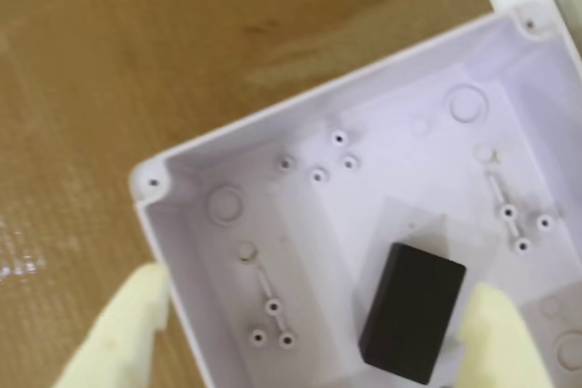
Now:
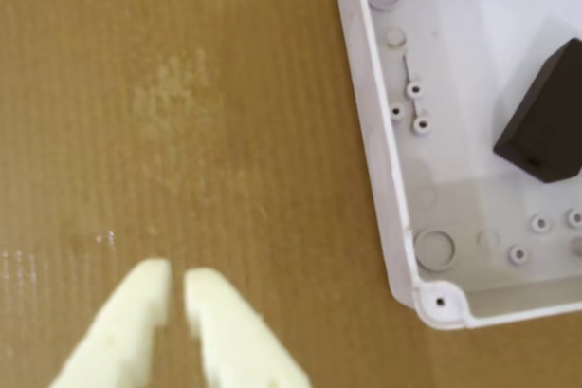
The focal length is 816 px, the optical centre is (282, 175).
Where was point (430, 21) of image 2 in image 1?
[276, 226]
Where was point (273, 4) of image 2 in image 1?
[125, 235]
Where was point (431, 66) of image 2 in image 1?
[286, 273]
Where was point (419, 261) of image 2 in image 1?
out of view
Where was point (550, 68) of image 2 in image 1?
[391, 275]
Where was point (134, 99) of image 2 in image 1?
[20, 357]
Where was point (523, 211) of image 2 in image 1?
out of view
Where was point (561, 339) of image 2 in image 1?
out of view
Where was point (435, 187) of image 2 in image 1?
out of view
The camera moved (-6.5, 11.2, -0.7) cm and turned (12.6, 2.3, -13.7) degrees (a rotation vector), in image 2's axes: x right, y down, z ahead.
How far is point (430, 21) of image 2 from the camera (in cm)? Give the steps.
In image 1: (276, 226)
Lens distortion: small
Corrected for the turn = (276, 226) rotated by (-12.6, -2.3, 13.7) degrees = (208, 403)
Parallax in y = 403 - 21 = 382 px
Pixels from centre = 403 - 175 = 228 px
Depth = (focal length * move down - pixels from centre * move ahead) / parallax = (816 * 11.2 - 228 * (-0.7)) / 382 = (9139.2 - (-159.6)) / 382 = 9298.8 / 382 = 24.3 cm
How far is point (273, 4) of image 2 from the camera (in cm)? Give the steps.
In image 1: (125, 235)
Lens distortion: small
Corrected for the turn = (125, 235) rotated by (-12.6, -2.3, 13.7) degrees = (52, 375)
Parallax in y = 375 - 4 = 371 px
Pixels from centre = 375 - 175 = 200 px
Depth = (focal length * move down - pixels from centre * move ahead) / parallax = (816 * 11.2 - 200 * (-0.7)) / 371 = (9139.2 - (-140)) / 371 = 9279.2 / 371 = 25.0 cm
